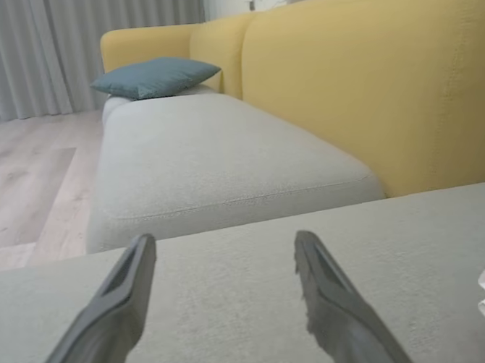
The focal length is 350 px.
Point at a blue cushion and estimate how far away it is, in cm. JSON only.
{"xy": [155, 76], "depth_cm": 159.2}
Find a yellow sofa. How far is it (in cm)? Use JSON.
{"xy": [411, 67], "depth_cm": 61.6}
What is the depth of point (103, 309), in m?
0.07
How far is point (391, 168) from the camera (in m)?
0.70
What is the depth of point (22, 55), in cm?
311.0
